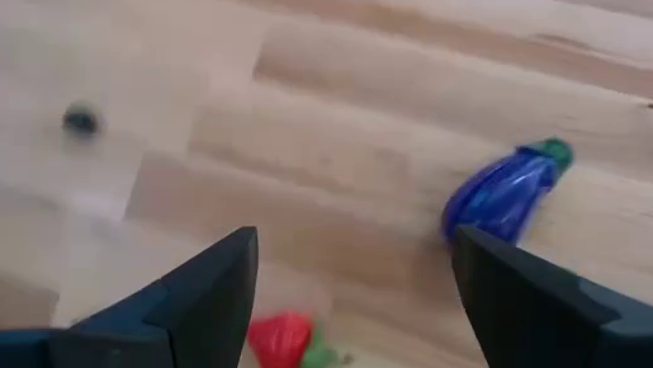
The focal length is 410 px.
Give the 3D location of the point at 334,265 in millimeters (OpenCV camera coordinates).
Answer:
(4, 41, 210)

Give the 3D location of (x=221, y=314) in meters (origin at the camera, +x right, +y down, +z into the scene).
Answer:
(-0.020, 0.024, 0.077)

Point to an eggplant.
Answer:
(500,192)

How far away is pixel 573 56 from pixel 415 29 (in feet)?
0.282

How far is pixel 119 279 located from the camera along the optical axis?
0.212 m

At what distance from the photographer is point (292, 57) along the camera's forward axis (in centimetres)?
22.5

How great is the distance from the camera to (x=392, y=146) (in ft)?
0.711

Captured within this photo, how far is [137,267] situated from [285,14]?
0.519 feet

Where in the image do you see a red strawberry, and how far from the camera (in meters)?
[285, 348], 0.180 meters

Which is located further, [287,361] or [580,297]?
[287,361]

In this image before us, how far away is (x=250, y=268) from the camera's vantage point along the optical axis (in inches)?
3.80

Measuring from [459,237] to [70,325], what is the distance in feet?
0.678

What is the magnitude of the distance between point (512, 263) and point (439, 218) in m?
0.132

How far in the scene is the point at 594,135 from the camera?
0.703 feet

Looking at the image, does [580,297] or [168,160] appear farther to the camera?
[168,160]

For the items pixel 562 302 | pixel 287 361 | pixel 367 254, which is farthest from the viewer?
pixel 367 254

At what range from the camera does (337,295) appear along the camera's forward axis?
8.20 inches

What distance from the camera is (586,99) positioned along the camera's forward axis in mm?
217

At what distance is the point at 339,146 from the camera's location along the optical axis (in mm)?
218
